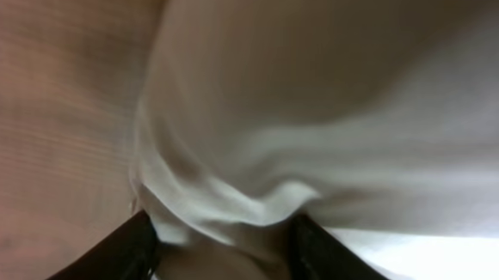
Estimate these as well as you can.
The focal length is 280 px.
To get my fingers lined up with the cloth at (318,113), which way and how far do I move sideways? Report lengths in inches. Something like 1.2 inches right.
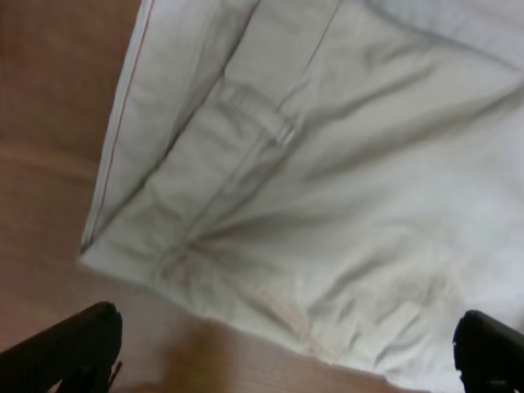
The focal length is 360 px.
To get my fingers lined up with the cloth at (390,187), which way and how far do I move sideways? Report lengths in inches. Something like 2.7 inches right.
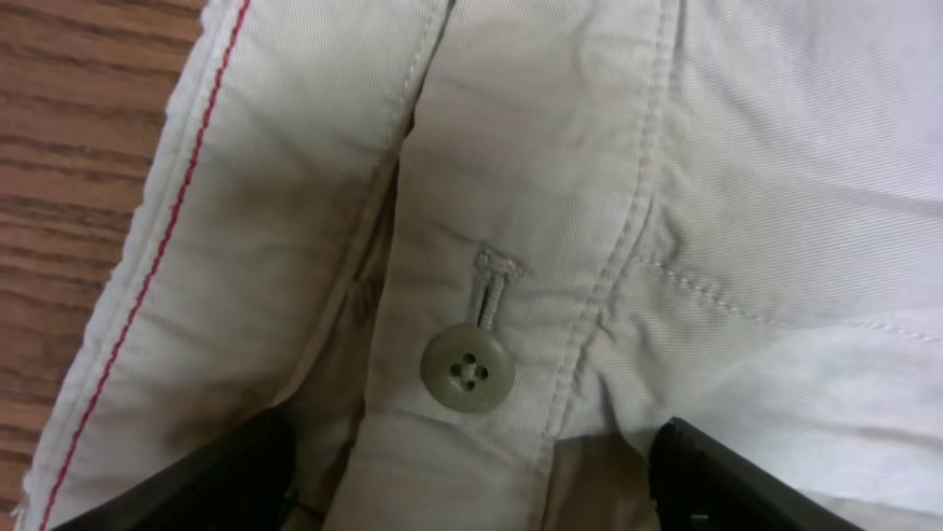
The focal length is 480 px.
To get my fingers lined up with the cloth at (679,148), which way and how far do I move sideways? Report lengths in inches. Something like 1.7 inches right.
